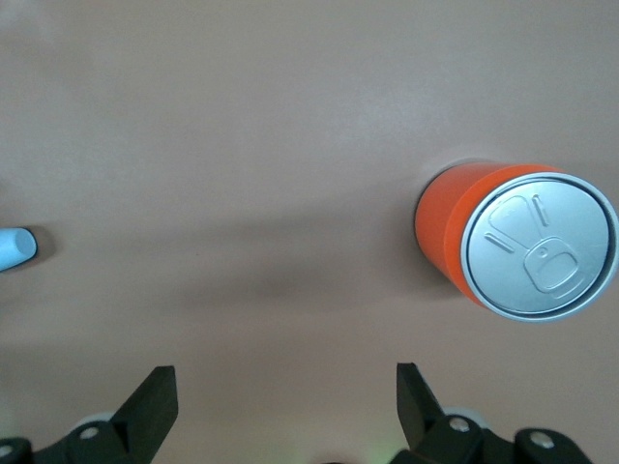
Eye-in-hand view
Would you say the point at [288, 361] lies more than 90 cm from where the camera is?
nope
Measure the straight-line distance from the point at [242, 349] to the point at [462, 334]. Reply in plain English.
Straight-line distance, the point at [242, 349] to the point at [462, 334]: 38.3 cm.
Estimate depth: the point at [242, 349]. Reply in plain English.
The image puts the point at [242, 349] at a depth of 66.8 cm.
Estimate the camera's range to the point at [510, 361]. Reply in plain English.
From the lens, the point at [510, 361] is about 63.2 cm away.
